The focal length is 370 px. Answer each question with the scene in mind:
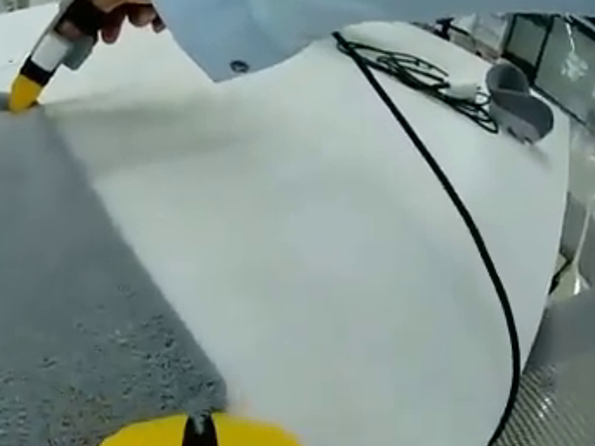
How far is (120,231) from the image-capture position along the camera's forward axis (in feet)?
0.554

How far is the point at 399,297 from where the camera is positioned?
186 mm

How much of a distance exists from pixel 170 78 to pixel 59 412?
12.79 inches

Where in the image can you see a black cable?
(464,214)

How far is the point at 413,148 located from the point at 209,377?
283 mm

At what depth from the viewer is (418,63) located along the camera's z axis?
2.270ft

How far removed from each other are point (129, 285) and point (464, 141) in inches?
15.59

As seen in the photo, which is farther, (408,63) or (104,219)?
(408,63)

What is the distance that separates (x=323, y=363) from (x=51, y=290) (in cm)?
12.2

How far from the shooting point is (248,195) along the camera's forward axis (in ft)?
0.710

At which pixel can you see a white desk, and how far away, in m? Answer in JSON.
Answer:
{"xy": [332, 243], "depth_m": 0.202}

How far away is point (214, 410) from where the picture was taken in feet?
0.385

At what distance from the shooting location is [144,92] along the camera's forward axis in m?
0.301

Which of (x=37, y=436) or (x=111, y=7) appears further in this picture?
(x=111, y=7)

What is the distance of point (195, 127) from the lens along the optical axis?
26.4 centimetres

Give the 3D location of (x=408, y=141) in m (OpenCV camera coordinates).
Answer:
(0.111, -0.079, 0.343)

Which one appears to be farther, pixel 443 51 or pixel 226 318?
pixel 443 51

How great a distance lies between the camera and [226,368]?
0.132 metres

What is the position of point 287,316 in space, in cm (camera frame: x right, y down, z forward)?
(-0.4, 4.1, 15.9)
